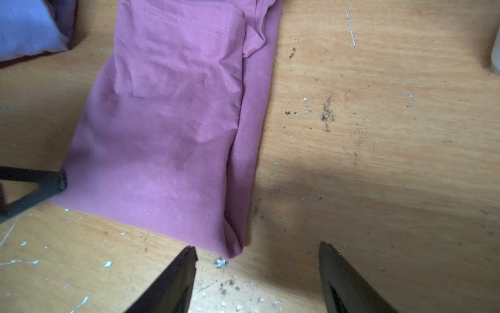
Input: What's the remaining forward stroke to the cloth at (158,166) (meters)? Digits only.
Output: 0.06
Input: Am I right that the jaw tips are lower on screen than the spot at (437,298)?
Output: no
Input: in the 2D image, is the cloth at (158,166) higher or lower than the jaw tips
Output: higher
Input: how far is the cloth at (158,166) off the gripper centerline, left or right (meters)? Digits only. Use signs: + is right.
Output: -0.07
